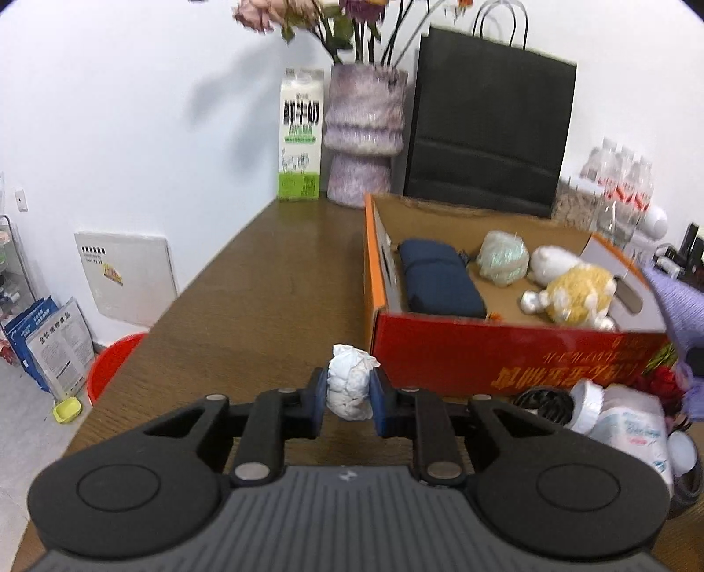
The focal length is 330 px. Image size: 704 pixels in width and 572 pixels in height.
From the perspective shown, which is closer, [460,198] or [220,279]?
[220,279]

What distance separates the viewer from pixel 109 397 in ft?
0.614

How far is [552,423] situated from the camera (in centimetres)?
7.2

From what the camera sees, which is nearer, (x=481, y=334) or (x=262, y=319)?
(x=481, y=334)

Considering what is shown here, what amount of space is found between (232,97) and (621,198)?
833mm

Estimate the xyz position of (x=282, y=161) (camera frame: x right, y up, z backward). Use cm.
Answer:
(-11.4, 22.6, -51.9)

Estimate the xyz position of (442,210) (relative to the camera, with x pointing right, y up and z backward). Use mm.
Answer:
(110, 99, -370)

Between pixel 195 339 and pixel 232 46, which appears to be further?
pixel 232 46

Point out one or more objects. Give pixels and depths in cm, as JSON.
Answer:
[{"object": "navy pouch", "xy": [435, 281], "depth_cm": 29.5}, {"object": "red-and-orange cardboard box", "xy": [484, 352], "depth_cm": 18.8}, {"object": "brown table", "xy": [263, 286], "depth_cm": 32.4}, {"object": "yellow-white plush", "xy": [572, 295], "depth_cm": 26.7}]

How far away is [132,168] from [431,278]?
2.571 feet

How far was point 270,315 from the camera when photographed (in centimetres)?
28.6

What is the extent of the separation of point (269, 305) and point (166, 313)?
0.101 metres

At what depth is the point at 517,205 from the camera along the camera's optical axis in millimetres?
490

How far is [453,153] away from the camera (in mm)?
468

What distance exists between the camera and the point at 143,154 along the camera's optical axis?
2.088 feet

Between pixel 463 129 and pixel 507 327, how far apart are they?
0.396 metres

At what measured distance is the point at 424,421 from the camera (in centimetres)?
8.1

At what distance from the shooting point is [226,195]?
0.676m
